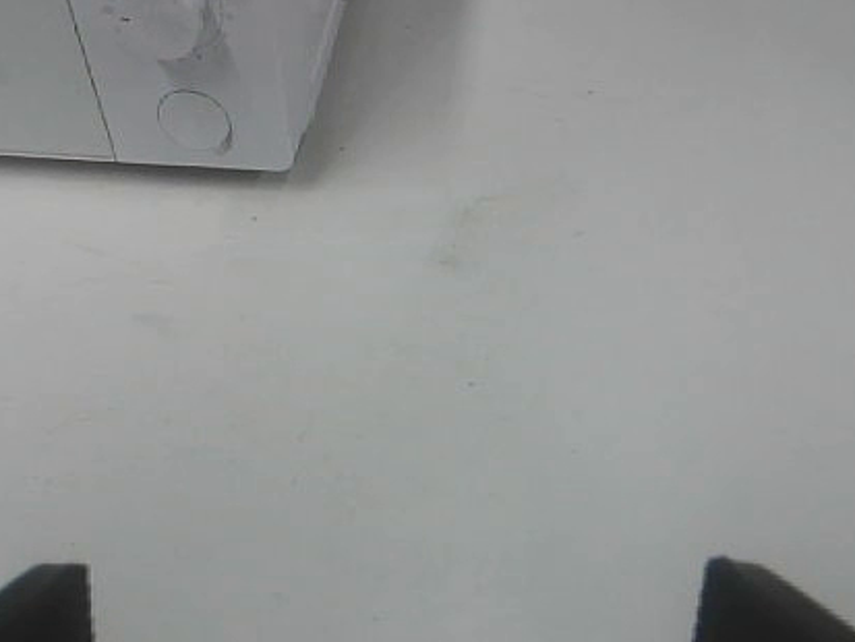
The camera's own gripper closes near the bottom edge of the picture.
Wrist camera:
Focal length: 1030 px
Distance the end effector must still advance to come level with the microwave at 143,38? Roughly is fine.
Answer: Approx. 37 centimetres.
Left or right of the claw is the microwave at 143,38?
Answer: My answer: left.
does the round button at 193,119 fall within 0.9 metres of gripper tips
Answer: yes
